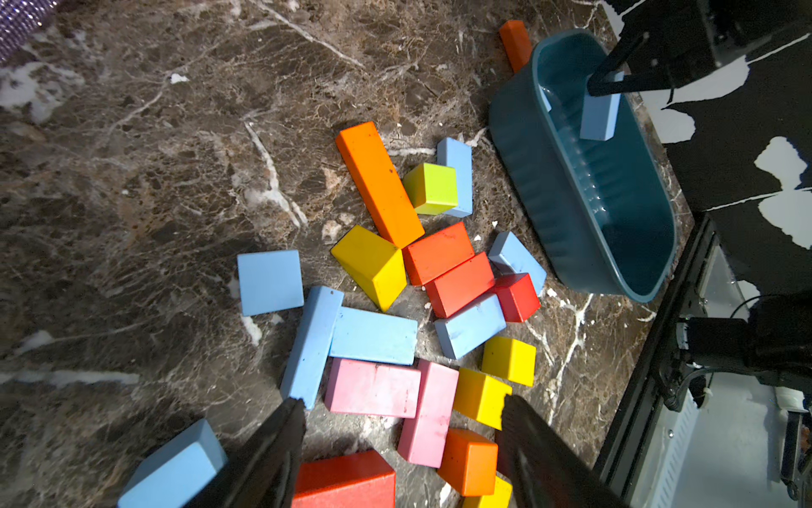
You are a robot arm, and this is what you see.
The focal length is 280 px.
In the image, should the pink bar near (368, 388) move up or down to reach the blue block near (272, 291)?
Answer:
up
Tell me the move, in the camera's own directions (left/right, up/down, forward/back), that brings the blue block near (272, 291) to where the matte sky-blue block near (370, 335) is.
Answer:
0.047 m right / 0.032 m down / 0.036 m forward
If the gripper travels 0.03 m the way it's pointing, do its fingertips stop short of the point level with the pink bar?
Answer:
yes
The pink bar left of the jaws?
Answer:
yes
